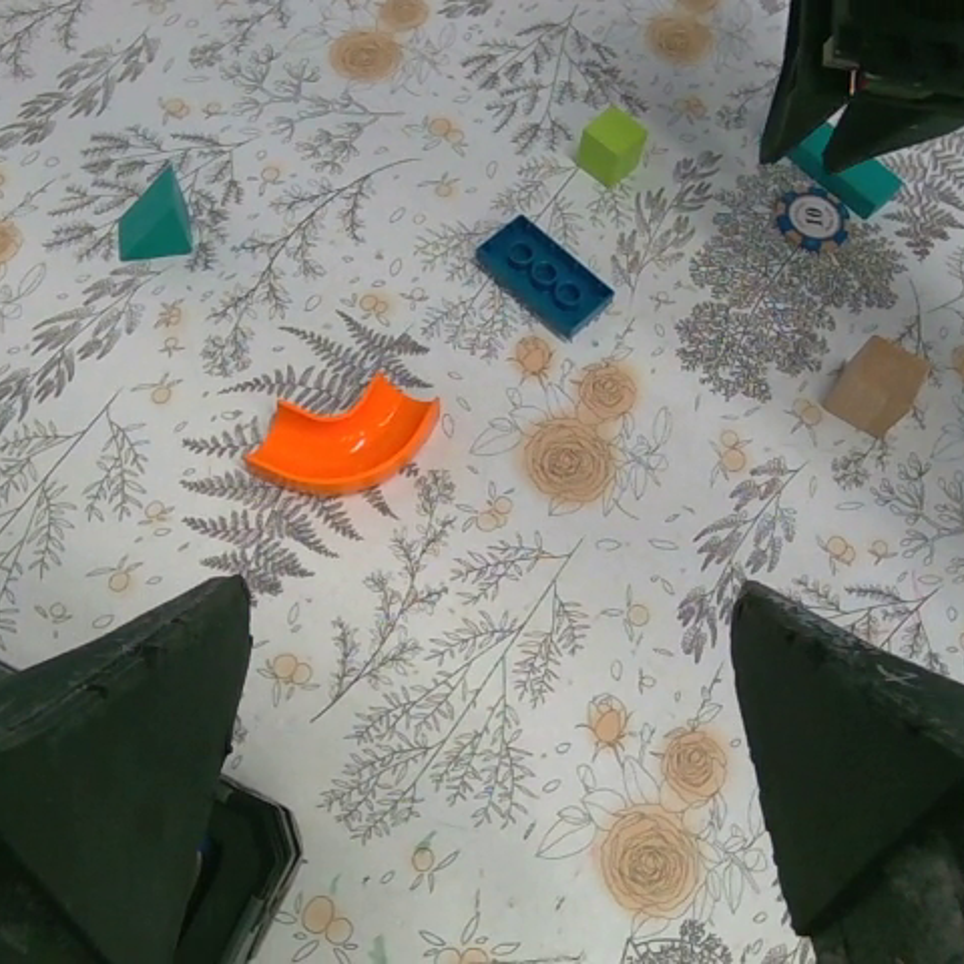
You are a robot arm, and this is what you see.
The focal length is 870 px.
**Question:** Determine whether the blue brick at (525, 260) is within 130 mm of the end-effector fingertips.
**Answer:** no

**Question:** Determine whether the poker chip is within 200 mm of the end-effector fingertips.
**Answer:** no

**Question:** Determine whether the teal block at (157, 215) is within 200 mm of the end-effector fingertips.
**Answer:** no

